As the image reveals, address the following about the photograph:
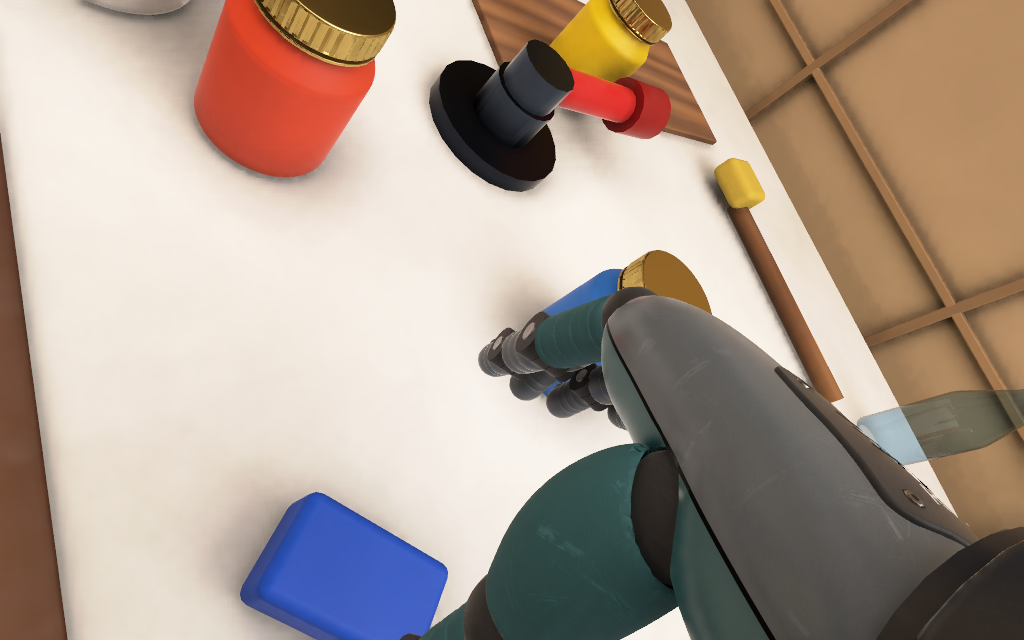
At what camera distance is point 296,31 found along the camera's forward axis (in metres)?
0.24

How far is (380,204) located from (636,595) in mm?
293

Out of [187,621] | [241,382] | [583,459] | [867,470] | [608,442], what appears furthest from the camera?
[608,442]

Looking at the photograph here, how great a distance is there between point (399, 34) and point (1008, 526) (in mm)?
927

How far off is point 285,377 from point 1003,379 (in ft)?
2.87

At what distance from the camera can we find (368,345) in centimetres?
29.9

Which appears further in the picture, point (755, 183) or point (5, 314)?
point (755, 183)

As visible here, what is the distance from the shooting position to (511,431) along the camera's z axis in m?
0.33

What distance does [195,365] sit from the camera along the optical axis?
0.797 ft

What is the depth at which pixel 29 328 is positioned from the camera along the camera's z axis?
0.21 metres

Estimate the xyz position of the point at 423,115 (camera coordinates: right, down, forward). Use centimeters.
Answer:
(-6.2, -14.4, 40.4)

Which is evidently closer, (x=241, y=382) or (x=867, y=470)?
(x=867, y=470)

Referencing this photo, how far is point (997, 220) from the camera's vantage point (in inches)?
28.67

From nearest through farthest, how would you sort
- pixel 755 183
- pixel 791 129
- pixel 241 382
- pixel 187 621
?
pixel 187 621, pixel 241 382, pixel 755 183, pixel 791 129

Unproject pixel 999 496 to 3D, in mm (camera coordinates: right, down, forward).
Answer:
(635, 230, 748)

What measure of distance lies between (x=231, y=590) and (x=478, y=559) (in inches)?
4.51

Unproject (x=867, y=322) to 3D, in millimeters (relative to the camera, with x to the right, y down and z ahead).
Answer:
(522, 4, 842)

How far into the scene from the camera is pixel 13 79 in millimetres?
246

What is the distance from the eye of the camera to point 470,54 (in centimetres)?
47.4

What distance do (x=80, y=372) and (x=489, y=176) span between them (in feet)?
0.90

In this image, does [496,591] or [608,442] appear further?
[608,442]

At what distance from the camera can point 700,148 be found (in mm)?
704

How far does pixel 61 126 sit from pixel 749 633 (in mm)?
313
